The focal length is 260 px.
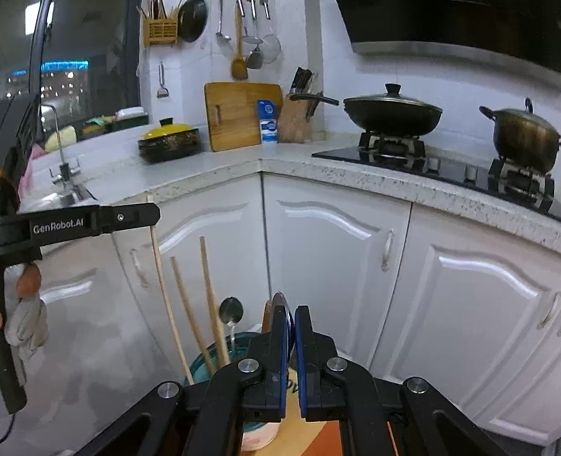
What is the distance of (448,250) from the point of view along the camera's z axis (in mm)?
473

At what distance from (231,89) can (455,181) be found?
33.42 inches

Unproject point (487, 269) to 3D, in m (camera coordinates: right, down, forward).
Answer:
(0.442, 0.079, 0.414)

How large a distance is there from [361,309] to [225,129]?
0.804 m

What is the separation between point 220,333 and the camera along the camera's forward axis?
0.285 m

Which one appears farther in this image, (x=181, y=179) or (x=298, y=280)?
(x=298, y=280)

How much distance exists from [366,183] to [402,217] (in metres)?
0.111

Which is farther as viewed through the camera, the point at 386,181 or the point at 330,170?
the point at 330,170

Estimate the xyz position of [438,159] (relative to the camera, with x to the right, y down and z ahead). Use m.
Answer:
(0.376, -0.173, 0.521)

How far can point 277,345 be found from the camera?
0.291ft

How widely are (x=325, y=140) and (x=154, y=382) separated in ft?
4.043

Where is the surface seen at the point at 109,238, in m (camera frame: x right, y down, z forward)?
(-0.375, 0.015, 0.473)

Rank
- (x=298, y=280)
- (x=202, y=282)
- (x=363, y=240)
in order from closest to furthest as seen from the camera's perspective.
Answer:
1. (x=363, y=240)
2. (x=202, y=282)
3. (x=298, y=280)

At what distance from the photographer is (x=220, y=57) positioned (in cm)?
84.1

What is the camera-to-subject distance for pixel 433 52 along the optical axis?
2.175ft

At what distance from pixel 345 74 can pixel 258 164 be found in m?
0.699

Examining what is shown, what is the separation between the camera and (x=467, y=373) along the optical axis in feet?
1.607

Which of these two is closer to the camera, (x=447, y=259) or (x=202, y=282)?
(x=447, y=259)

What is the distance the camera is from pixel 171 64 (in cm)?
91.4

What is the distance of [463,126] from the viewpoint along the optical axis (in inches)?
30.16

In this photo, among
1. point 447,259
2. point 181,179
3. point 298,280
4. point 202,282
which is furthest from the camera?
point 298,280

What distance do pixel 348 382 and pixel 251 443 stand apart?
26.0cm

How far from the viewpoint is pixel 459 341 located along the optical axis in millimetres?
495
